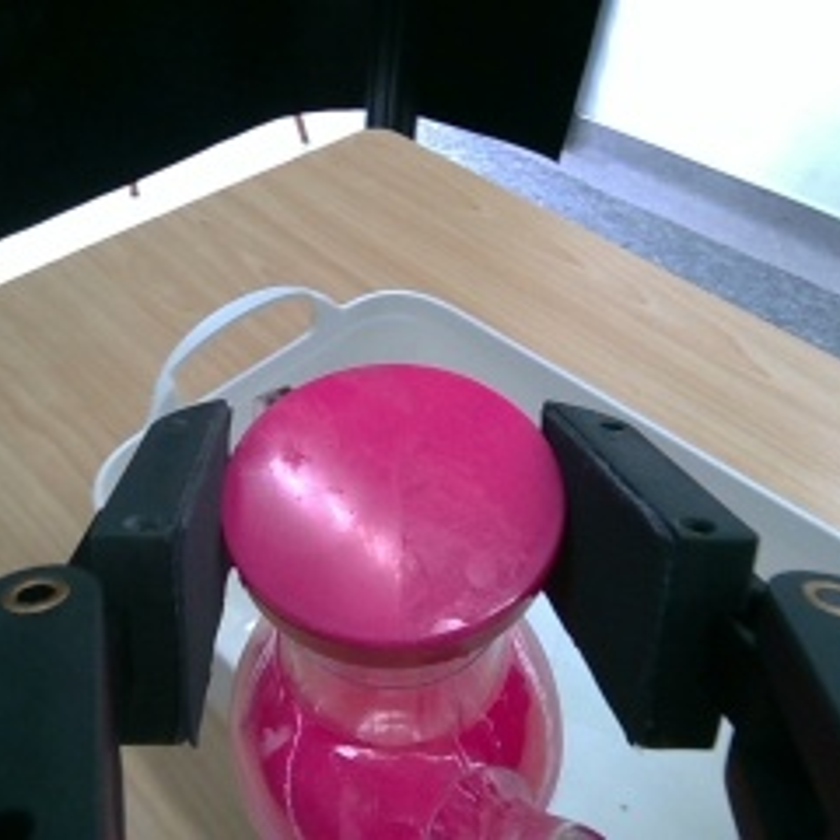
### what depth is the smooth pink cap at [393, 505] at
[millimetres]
79 millimetres.

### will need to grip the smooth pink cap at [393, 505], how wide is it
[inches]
1.4 inches.

